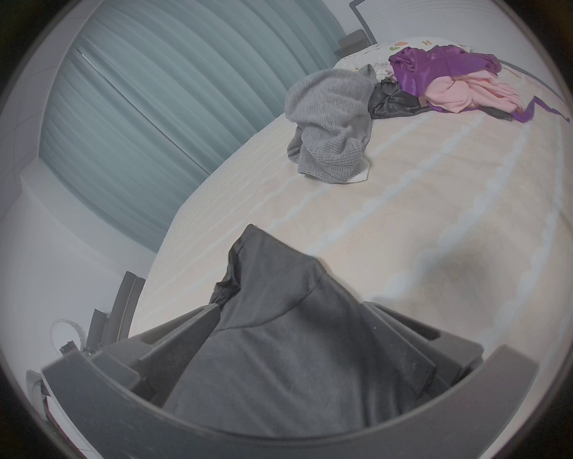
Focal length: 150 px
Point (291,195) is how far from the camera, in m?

Its depth is about 0.248 metres.

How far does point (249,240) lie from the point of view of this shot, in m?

About 0.231 metres from the camera.

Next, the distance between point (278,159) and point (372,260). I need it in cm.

Roughly 33.6 centimetres in a straight line.

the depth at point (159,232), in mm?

Maybe 1759 millimetres.

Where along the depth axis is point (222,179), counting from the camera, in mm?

About 667 millimetres from the camera.

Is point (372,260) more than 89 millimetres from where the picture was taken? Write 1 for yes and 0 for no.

1

